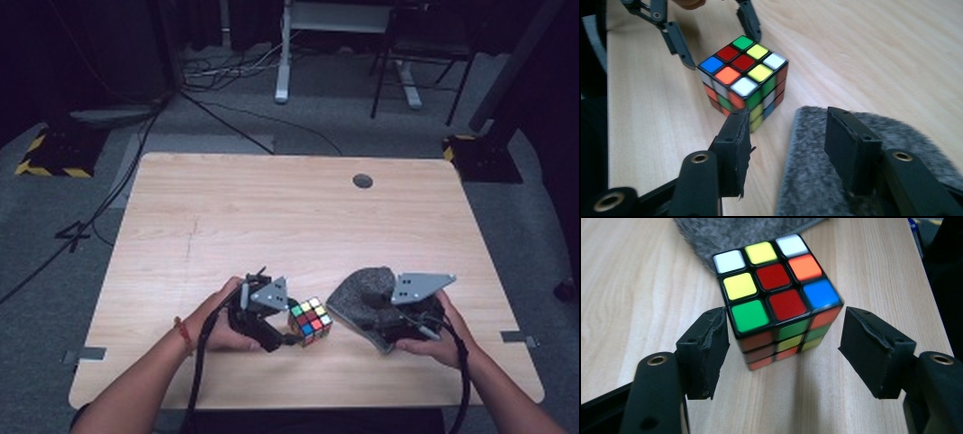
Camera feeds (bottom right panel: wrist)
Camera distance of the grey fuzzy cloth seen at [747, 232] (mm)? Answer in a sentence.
The grey fuzzy cloth seen at [747, 232] appears at a camera distance of 174 millimeters.
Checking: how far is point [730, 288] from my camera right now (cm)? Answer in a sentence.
In camera coordinates, point [730, 288] has a depth of 9.0 centimeters.
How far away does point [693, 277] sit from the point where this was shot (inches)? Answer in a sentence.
Relative to the camera, point [693, 277] sits at a depth of 6.9 inches.
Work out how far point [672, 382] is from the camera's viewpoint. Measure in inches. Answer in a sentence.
Point [672, 382] is at a depth of 2.3 inches.
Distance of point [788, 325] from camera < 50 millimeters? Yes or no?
no
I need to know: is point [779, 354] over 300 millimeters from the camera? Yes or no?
no
